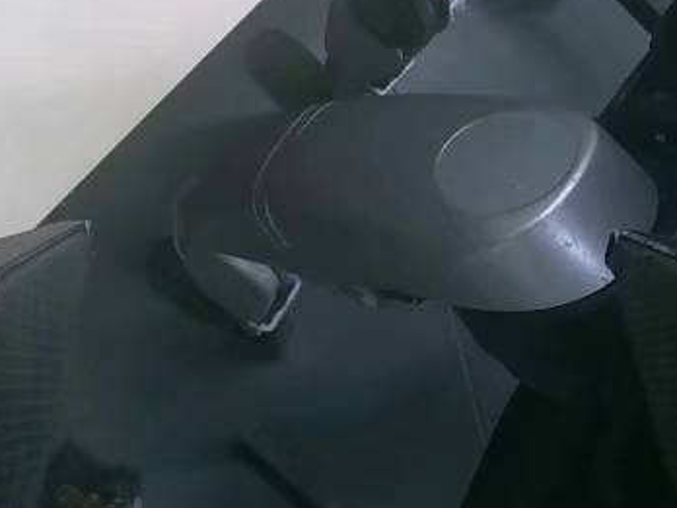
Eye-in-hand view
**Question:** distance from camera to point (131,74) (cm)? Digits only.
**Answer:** 19.2

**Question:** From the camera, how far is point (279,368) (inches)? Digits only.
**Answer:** 36.8

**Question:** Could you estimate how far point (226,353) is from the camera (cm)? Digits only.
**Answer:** 91.7

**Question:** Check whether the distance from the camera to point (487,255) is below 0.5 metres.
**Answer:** Yes

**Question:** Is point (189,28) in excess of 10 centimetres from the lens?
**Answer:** Yes

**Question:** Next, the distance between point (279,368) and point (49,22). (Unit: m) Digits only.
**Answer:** 0.773

